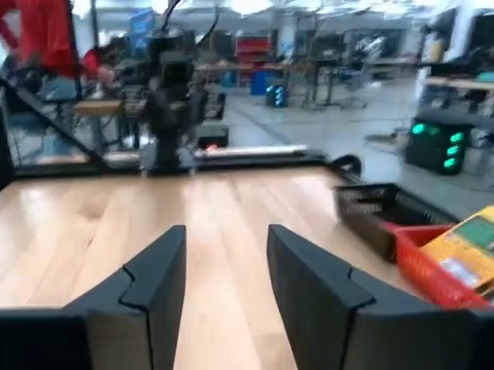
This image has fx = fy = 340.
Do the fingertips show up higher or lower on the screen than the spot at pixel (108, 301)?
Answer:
higher
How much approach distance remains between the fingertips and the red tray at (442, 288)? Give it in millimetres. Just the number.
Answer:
178
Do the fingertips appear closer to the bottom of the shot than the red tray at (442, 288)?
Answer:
no
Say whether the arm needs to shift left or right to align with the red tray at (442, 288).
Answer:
right
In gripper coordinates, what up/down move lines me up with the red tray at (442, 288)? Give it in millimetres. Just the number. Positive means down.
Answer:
160
